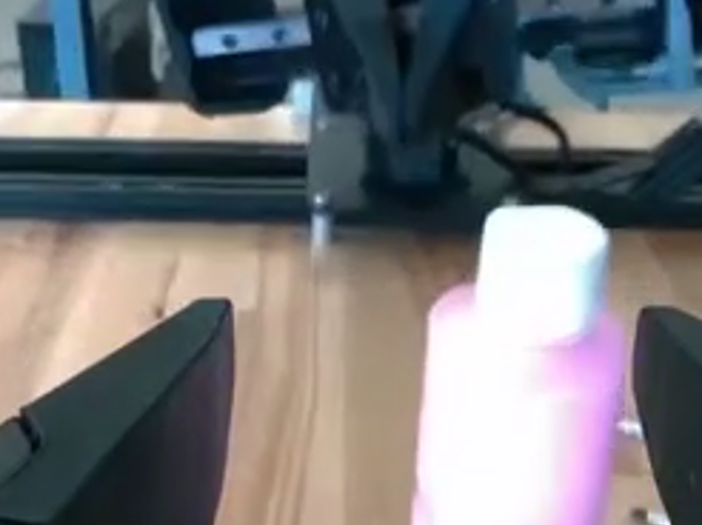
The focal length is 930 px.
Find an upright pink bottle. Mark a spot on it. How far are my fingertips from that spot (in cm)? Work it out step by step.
Where the fingertips would meet: pixel (442, 363), depth ≈ 11.0 cm
Upright pink bottle: pixel (509, 452), depth ≈ 20.9 cm
Forward = object depth − fingertip depth = 20.9 − 11.0 = 9.9 cm
Right of the fingertips ≈ 2.4 cm
Down from the fingertips ≈ 3.8 cm
Distance = √(forward² + right² + down²) = √(9.9² + 2.4² + 3.8²) = 10.9 cm
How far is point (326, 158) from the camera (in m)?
0.560
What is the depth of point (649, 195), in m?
0.544
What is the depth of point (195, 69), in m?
0.358
